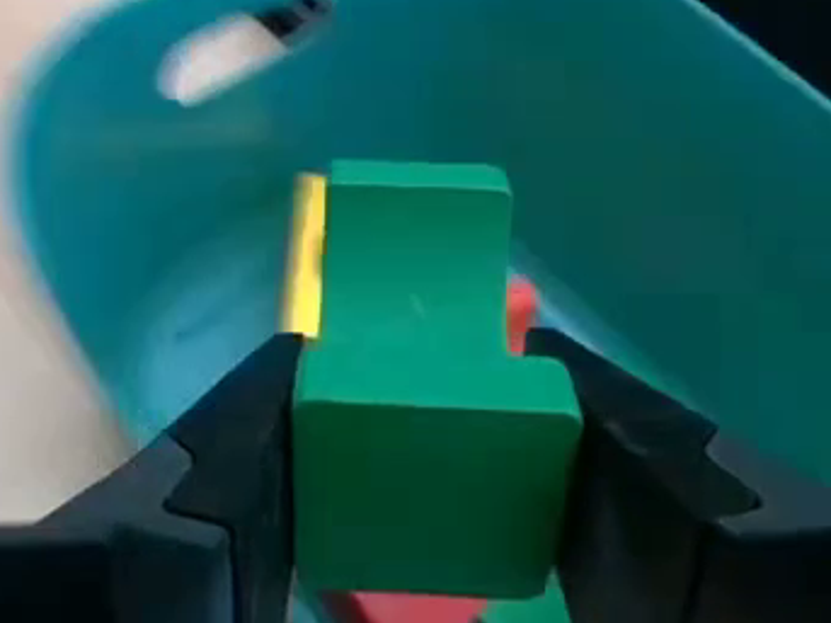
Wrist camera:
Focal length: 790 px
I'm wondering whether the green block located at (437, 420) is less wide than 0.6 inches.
No.
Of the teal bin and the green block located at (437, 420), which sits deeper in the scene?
The teal bin lies farther out.
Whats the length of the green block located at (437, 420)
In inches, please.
About 2.1 inches, I think.
